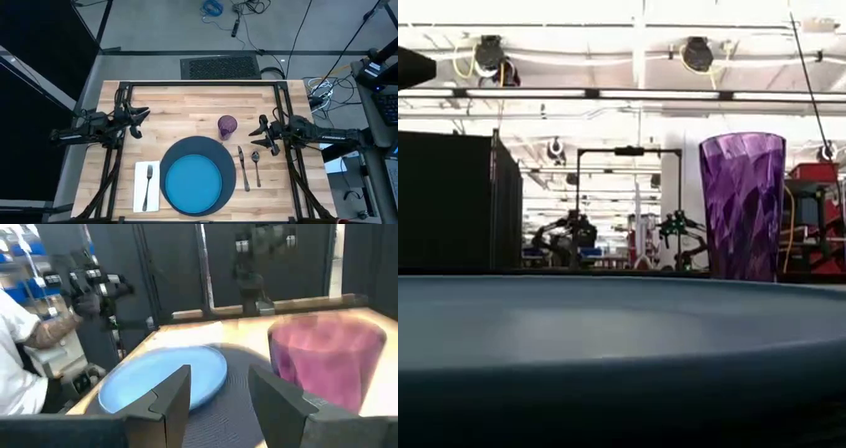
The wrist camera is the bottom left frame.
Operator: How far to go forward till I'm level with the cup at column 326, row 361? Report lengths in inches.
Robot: Around 1.6 inches.
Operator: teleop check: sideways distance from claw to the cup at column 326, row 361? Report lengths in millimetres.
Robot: Right: 86 millimetres.
